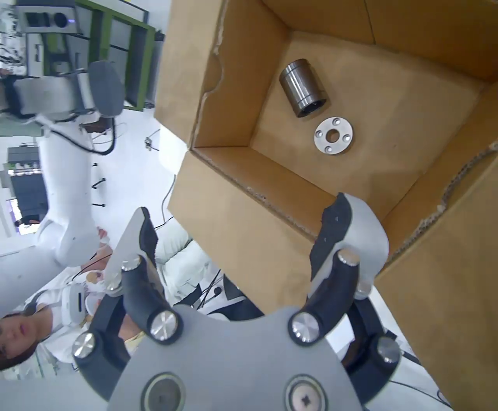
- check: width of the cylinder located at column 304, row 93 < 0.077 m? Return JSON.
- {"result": true}
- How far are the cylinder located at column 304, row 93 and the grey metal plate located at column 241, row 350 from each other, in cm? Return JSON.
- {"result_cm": 31.5}
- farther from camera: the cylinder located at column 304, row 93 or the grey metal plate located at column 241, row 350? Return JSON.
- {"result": "cylinder"}
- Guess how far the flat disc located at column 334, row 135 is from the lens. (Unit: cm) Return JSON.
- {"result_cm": 29.6}
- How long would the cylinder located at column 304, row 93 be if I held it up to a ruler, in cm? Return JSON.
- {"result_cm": 8.3}
